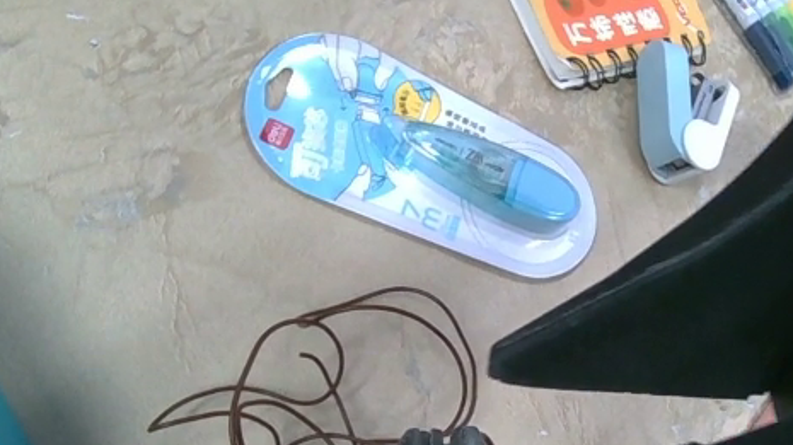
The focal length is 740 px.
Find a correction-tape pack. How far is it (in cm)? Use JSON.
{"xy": [370, 135], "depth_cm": 32.6}
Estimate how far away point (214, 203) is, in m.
0.29
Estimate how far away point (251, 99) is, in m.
0.31
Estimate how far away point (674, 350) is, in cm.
18.7
